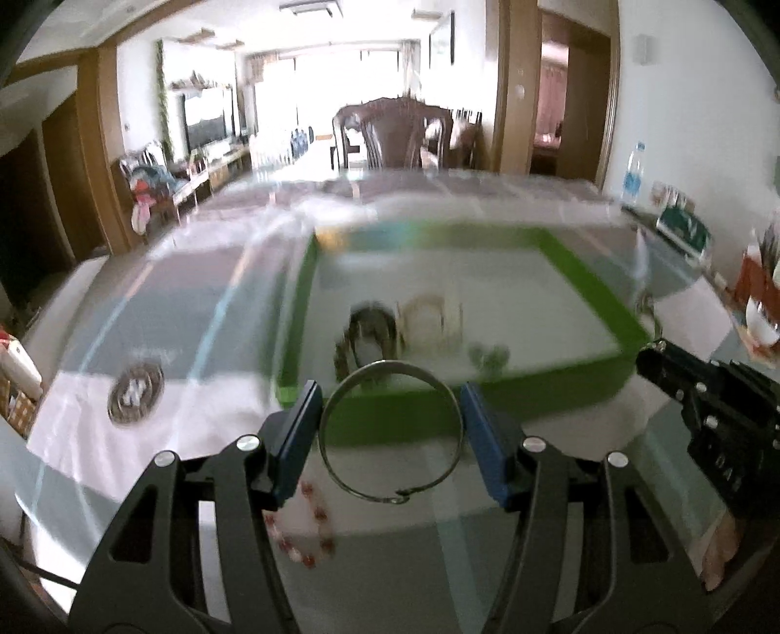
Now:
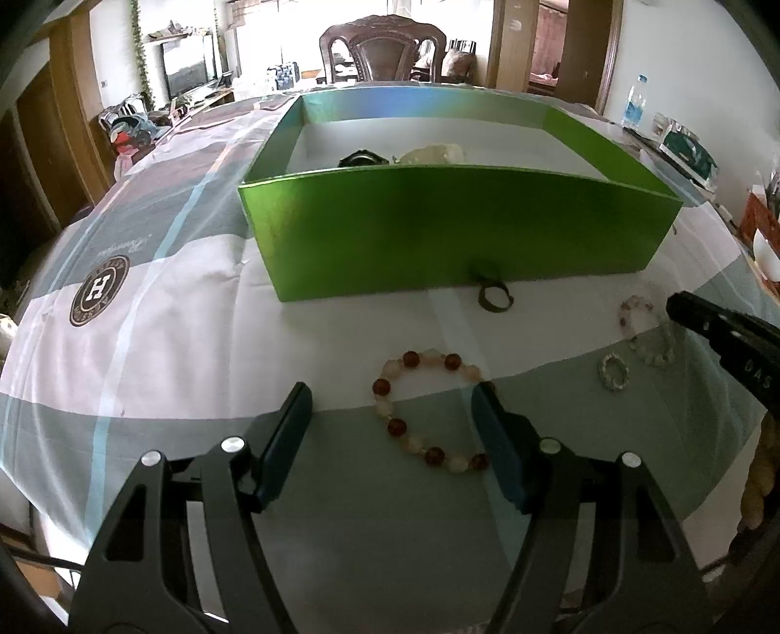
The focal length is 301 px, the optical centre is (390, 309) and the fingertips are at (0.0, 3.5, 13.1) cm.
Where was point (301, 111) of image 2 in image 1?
[315, 246]
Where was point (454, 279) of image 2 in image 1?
[441, 429]
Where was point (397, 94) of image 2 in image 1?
[401, 228]
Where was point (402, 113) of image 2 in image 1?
[406, 246]
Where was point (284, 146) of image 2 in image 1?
[303, 288]
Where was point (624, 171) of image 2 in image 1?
[606, 308]
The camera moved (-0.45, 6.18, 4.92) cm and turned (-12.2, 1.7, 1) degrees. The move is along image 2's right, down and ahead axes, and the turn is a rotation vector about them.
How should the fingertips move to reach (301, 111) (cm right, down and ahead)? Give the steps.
In image 1: (315, 246)
Lens distortion: too large to triangulate
Estimated depth: about 22.9 cm
Right of the camera: about -8.5 cm
Down from the camera: about -18.6 cm
From the fingertips = (right, down, depth) - fingertips = (-8.5, -18.6, 22.9) - (0.0, 3.5, 13.1) = (-8.5, -22.1, 9.8) cm
Between the fingers? no
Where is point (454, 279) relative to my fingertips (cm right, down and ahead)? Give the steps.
In image 1: (441, 429)
Lens distortion: too large to triangulate
Estimated depth: about 16.3 cm
Right of the camera = (x - centre x) * depth / focal length = (454 - 390) * 16.3 / 301 = 3.5 cm
Down from the camera = (y - centre y) * depth / focal length = (279 - 309) * 16.3 / 301 = -1.6 cm
From the fingertips = (right, down, depth) - fingertips = (3.5, -1.6, 16.3) - (0.0, 3.5, 13.1) = (3.5, -5.1, 3.2) cm
Between the fingers? no
